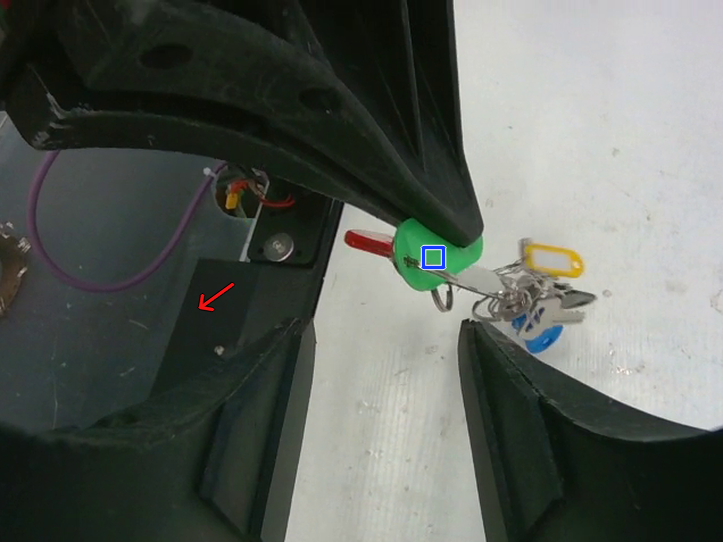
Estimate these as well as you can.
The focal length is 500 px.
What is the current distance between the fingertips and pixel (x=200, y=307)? 14.3 inches
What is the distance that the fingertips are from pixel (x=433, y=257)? 1.1 inches
